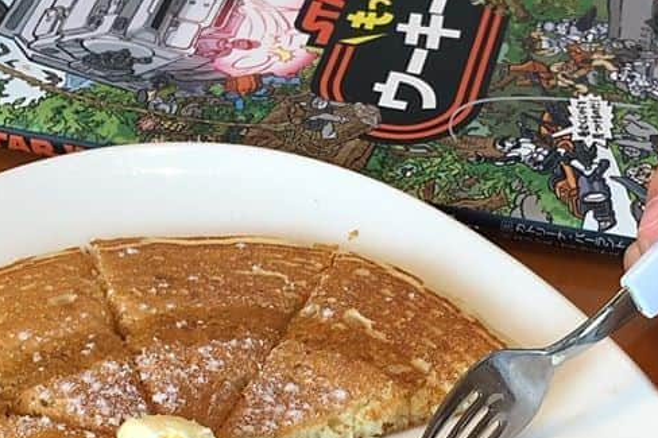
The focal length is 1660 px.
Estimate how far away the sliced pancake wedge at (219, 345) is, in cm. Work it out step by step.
Opposite edges: (92, 258), (328, 258)
Actual size ≈ 5.7 cm
Apparent size = 328 - 92 = 236 px
Depth = focal length · actual size / apparent size = 1660 · 5.7 / 236 = 40.1 cm
